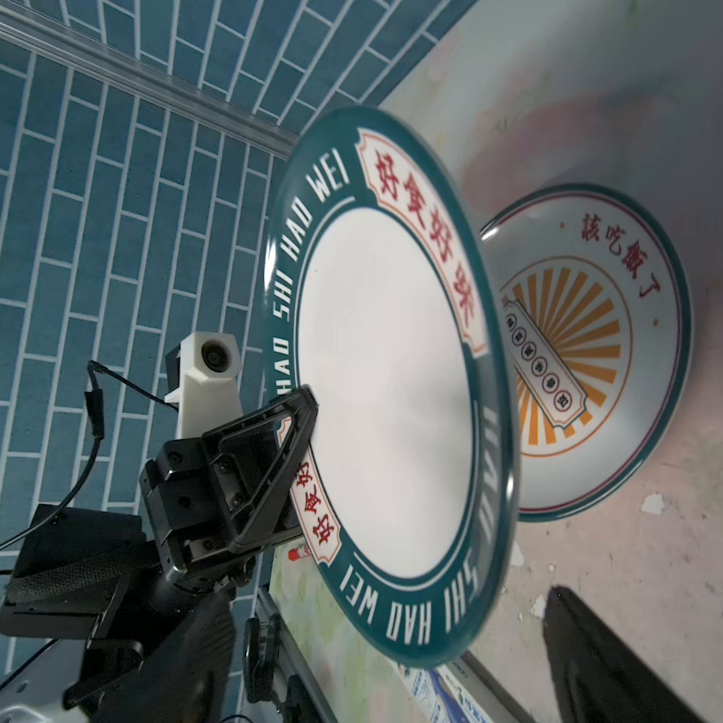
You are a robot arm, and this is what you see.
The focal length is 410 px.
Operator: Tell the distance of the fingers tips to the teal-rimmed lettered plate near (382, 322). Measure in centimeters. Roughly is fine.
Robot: 9 cm
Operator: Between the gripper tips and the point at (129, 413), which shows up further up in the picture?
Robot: the point at (129, 413)
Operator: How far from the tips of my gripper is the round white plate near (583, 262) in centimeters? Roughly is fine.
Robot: 24 cm
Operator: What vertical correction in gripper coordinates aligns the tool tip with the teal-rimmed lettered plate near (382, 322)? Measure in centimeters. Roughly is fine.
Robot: 4 cm up
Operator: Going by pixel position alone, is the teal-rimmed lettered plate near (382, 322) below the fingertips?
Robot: no
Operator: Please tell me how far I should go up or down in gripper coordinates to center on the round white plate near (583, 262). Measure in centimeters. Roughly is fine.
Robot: 3 cm up
